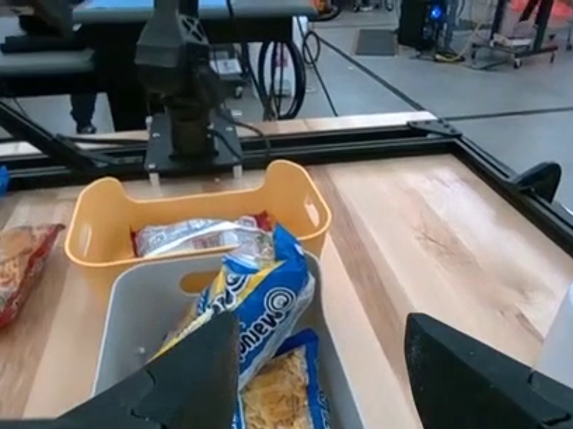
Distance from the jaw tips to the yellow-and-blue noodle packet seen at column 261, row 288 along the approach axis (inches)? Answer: I'd say 4.3 inches.
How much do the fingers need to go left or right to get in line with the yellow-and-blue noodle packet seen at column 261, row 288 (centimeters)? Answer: About 1.9 centimeters to the left, I think.
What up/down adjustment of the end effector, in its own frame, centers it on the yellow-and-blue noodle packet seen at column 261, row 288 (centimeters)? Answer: The gripper should go 3.8 centimeters down.
